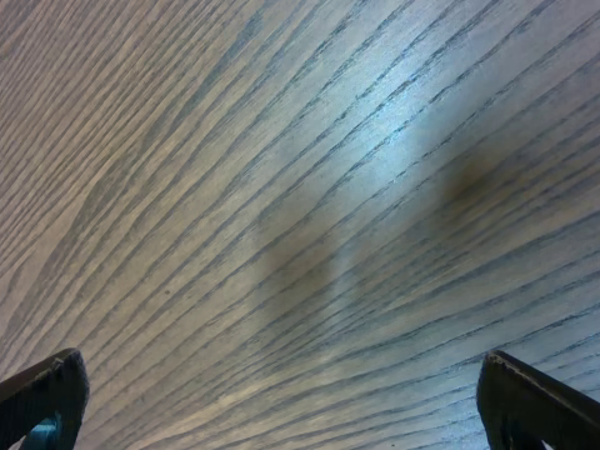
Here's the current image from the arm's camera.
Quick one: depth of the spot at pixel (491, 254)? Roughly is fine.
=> Approximately 14 centimeters
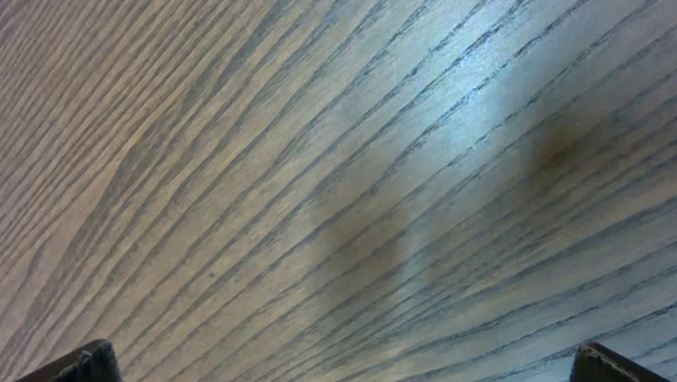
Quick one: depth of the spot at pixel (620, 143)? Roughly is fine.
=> Approximately 13 centimeters
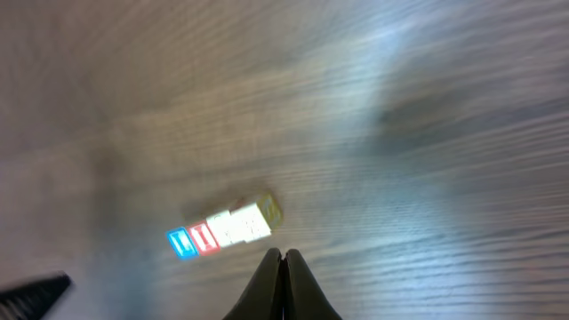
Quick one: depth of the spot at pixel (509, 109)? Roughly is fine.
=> Approximately 19 centimeters
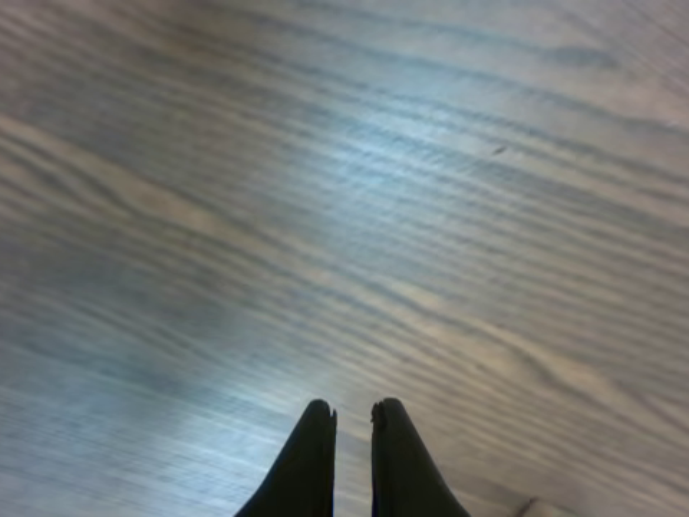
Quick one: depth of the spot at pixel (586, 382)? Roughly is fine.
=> Approximately 22 centimeters
